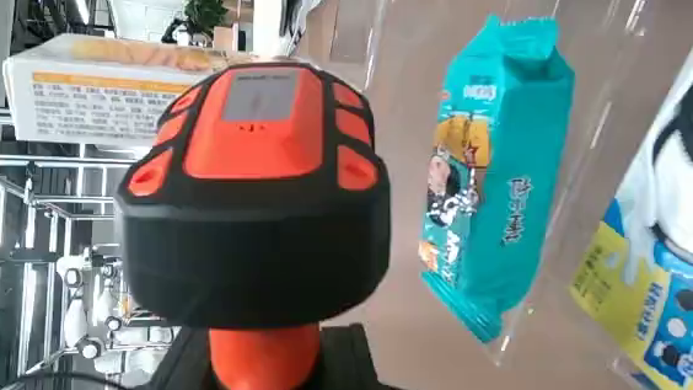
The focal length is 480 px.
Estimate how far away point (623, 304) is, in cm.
16.5
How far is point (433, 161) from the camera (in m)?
0.212
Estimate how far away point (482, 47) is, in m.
0.196
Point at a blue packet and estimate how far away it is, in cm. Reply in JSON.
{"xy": [509, 85], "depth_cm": 16.6}
